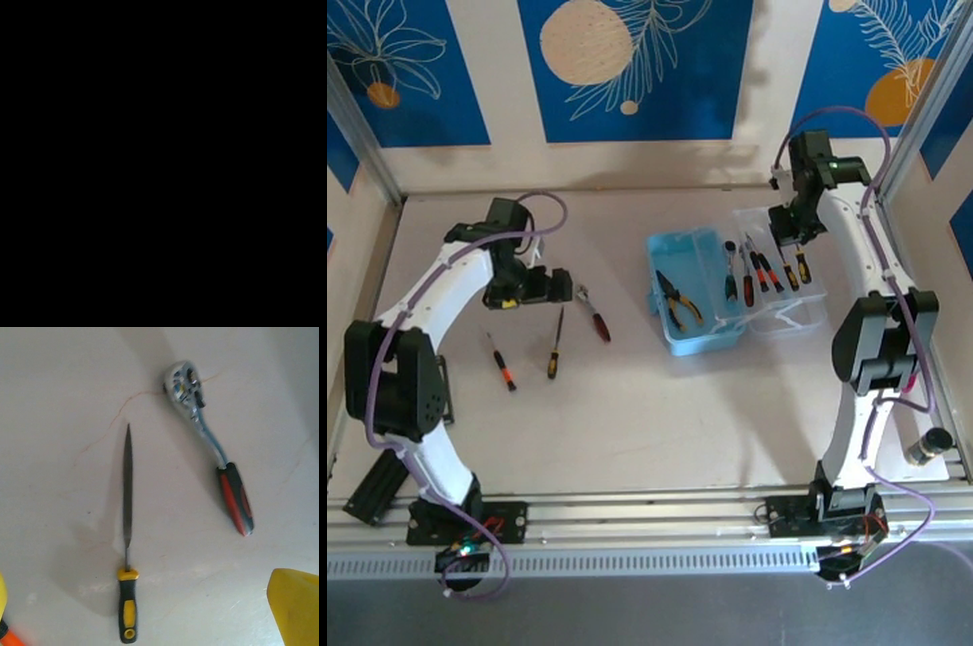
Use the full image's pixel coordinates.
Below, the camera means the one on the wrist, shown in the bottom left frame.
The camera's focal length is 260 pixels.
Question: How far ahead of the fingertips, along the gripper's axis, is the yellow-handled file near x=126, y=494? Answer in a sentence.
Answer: The gripper's remaining advance to be level with the yellow-handled file near x=126, y=494 is 110 mm.

